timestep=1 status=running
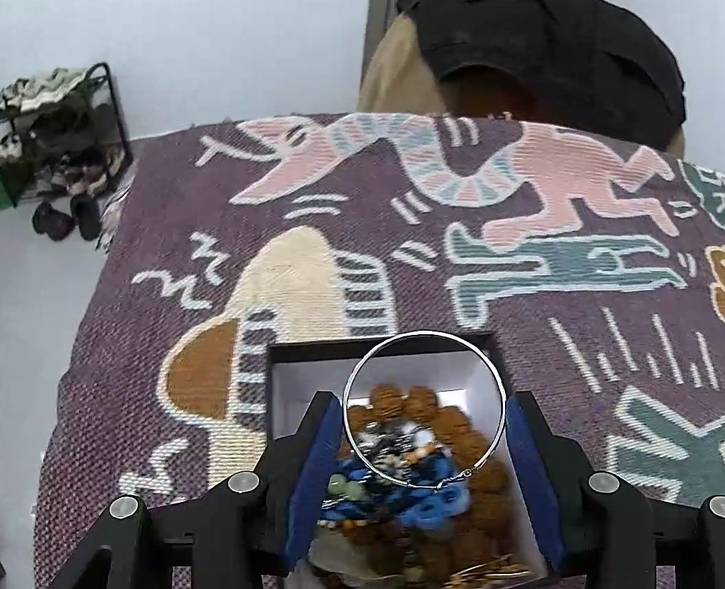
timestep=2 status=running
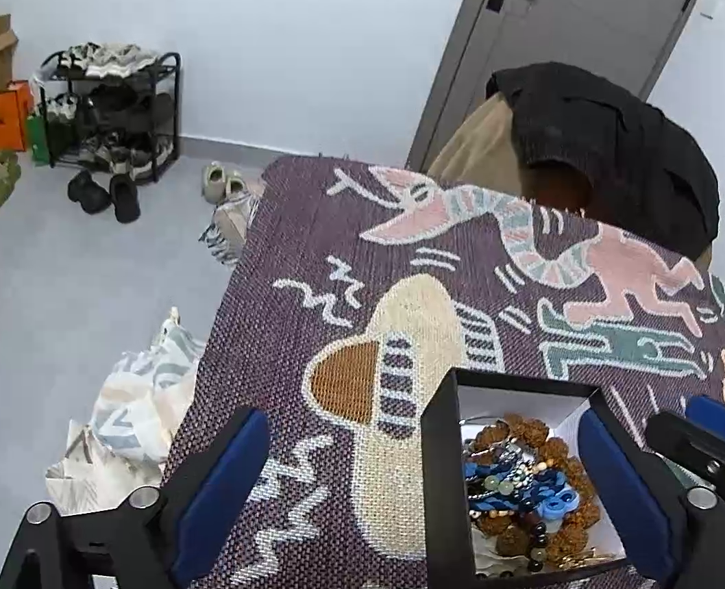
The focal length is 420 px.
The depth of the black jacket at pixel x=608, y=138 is 0.55 m.
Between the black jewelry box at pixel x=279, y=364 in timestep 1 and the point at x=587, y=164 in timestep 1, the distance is 0.36 m.
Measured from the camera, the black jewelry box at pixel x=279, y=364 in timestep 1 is 0.18 m away.
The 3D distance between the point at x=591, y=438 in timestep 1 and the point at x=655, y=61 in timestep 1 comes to 0.61 m.
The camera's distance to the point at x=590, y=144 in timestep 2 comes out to 0.55 m.
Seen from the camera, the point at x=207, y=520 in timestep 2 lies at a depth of 0.08 m.
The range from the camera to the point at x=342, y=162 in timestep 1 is 0.36 m.
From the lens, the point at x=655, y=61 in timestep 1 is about 0.46 m away.
